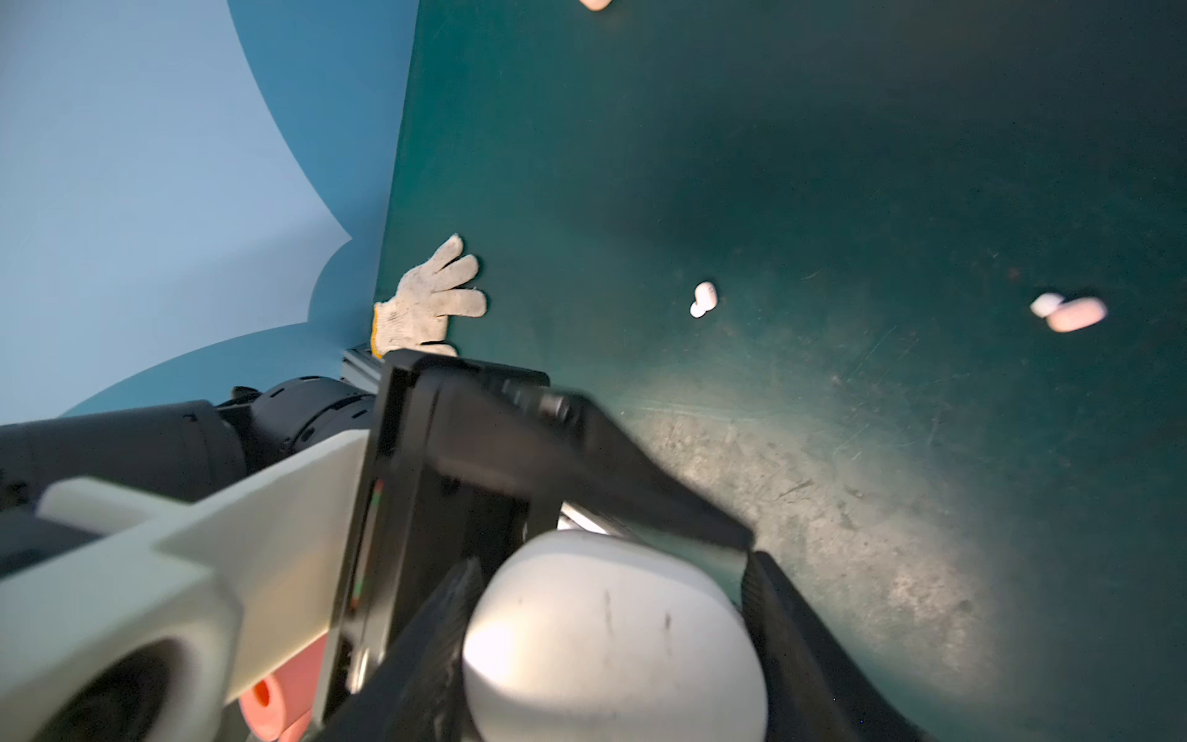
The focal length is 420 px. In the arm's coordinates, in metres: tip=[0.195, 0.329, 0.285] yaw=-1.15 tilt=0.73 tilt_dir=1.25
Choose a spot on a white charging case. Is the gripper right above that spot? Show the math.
White charging case: pixel (611, 656)
Spot straight below the gripper: (594, 575)
Offset right in the picture ≈ 0.013 m
Offset up in the picture ≈ -0.002 m
Picture right, in the arm's axes = (cos(yaw), sin(yaw)) = (cos(-1.15), sin(-1.15)) = (0.408, -0.913)
Picture up, in the arm's axes = (-sin(yaw), cos(yaw)) = (0.913, 0.408)
Move = offset right × picture right + offset up × picture up = 0.013 × (0.408, -0.913) + (-0.002) × (0.913, 0.408) = (0.003, -0.013) m
New position = tip + move = (0.195, 0.329) + (0.003, -0.013) = (0.198, 0.316) m
Distance to move = √(0.003² + (-0.013)²) = 0.013 m
Lined up (within 0.02 m)? 0.013 < 0.02, so yes
